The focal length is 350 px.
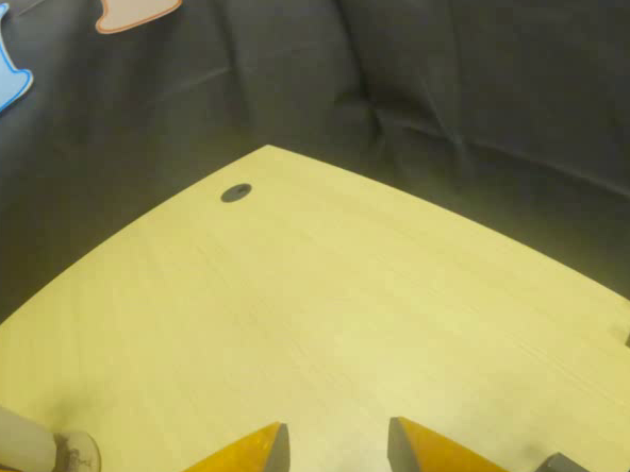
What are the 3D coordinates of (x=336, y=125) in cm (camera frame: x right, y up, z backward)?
(4.5, 27.4, -71.4)

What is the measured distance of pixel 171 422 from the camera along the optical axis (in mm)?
247

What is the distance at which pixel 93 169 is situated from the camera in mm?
520

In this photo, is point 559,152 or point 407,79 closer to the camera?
point 559,152

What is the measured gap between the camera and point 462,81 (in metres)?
0.449

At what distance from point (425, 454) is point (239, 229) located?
416mm

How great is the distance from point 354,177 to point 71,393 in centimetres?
51.5

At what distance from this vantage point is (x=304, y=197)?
49.2cm

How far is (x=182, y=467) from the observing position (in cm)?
20.7

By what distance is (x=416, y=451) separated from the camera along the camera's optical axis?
9.6 centimetres

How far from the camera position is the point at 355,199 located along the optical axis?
1.474 feet

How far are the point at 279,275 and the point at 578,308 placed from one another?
303 mm

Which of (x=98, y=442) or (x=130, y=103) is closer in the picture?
(x=98, y=442)

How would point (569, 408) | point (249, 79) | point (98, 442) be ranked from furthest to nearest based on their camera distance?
point (249, 79), point (98, 442), point (569, 408)

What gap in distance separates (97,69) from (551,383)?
2.495 ft

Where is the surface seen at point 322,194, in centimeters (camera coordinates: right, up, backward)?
(1.1, 6.8, -48.4)

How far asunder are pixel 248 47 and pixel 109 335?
615 mm

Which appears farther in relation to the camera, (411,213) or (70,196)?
(70,196)

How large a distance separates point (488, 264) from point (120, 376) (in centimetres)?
41.1

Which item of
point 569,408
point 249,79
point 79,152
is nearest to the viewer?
point 569,408

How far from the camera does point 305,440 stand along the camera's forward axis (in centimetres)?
21.0

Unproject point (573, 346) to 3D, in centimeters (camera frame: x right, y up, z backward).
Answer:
(20.6, -9.1, -20.2)

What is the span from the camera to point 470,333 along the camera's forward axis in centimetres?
24.6
